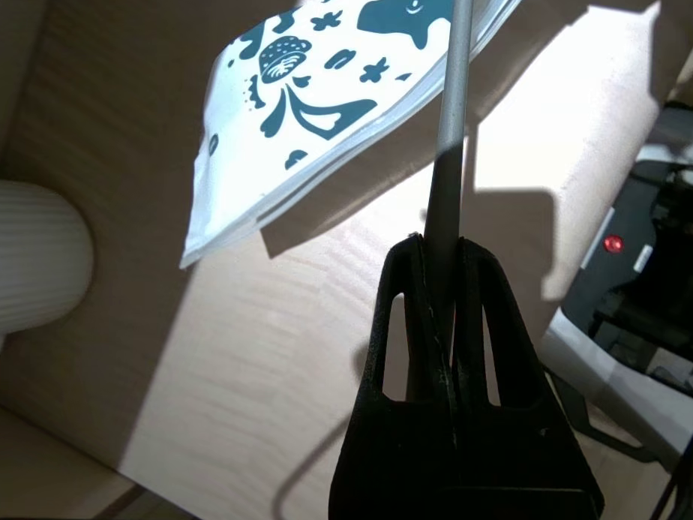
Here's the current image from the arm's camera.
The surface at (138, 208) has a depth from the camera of 31.2 centimeters.
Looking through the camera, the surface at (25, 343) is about 34.1 centimeters away.
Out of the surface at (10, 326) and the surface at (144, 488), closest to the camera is the surface at (10, 326).
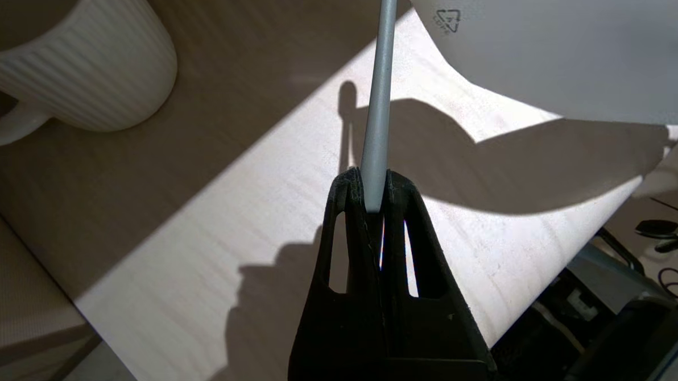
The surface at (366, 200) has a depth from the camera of 12.2 centimeters.
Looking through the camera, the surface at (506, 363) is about 74.1 centimeters away.
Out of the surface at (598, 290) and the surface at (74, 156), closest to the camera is the surface at (74, 156).
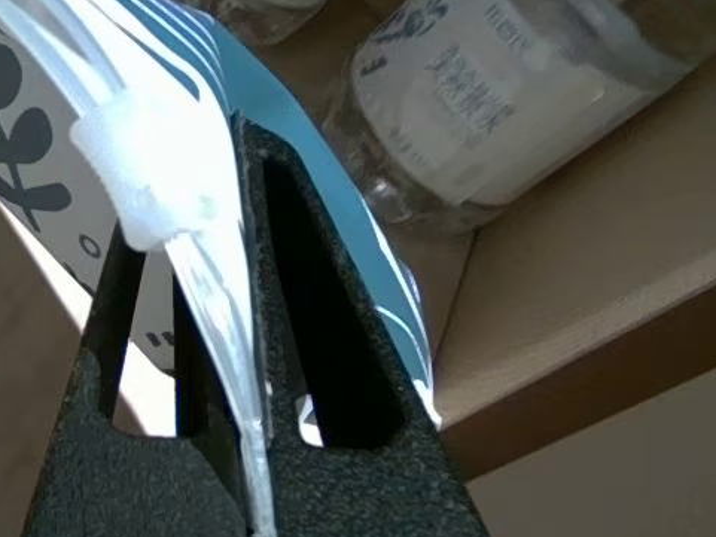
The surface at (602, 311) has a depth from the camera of 24.2 centimeters.
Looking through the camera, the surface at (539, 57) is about 26.4 centimeters away.
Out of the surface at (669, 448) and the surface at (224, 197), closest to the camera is the surface at (224, 197).
